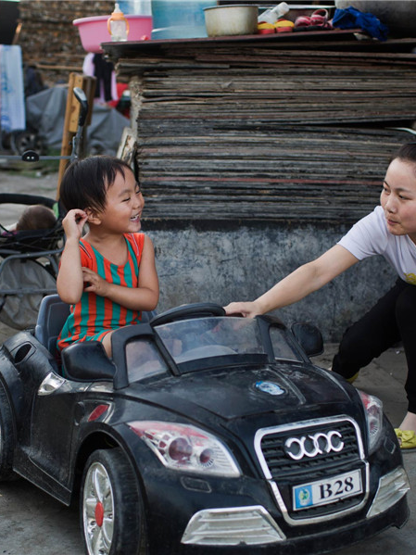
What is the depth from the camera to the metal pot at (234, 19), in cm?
507.0
